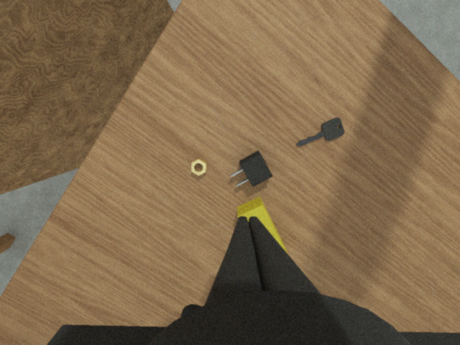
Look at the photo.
Verify: TCP axis passes within 46 millimetres of the key. Reply YES or NO. NO
Relative to my gripper, is the plug on the left or the right? right
For the next grasp on the nut, shift left or shift right? left
Which way to the spot at pixel (x=394, y=105) from the tool tip, left or right? right
How far should you strafe to line up with the spot at pixel (x=228, y=5)? 12 millimetres to the left
Estimate how much forward motion is left before the fingertips come level with the nut. 133 millimetres
How far forward along the gripper's axis does the key sit relative to the gripper's fingertips? 134 millimetres
what correction lines the end effector up with the spot at pixel (x=150, y=163)? horizontal and vertical 102 millimetres to the left / 5 millimetres up
